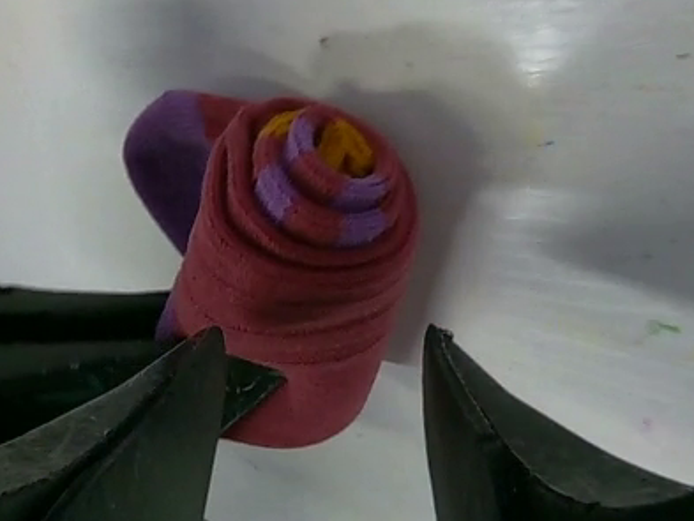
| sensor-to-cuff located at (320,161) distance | 153 mm |
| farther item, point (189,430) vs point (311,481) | point (311,481) |
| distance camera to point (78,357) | 173 mm |
